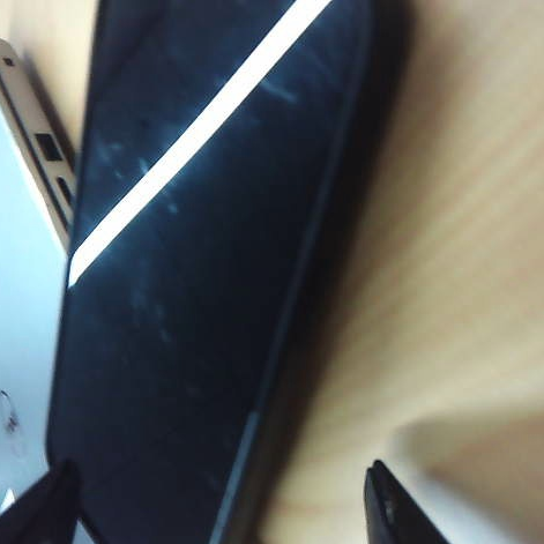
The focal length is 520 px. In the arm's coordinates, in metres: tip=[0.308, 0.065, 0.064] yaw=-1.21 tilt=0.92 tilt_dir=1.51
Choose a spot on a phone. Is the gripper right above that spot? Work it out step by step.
Phone: at (200, 267)
Going straight down, the gripper lands at: (347, 426)
Offset right in the picture: about -0.026 m
Offset up in the picture: about 0.034 m
Picture right, in the arm's axes = (cos(yaw), sin(yaw)) = (cos(-1.21), sin(-1.21)) = (0.353, -0.936)
Picture up, in the arm's axes = (-sin(yaw), cos(yaw)) = (0.936, 0.353)
Move = offset right * picture right + offset up * picture up = -0.026 * (0.353, -0.936) + 0.034 * (0.936, 0.353) = (0.023, 0.036) m
New position = tip + move = (0.308, 0.065) + (0.023, 0.036) = (0.331, 0.101) m
Length of the move = sqrt(0.023^2 + 0.036^2) = 0.043 m
Lined up (within 0.02 m)? 0.043 >= 0.02, so no
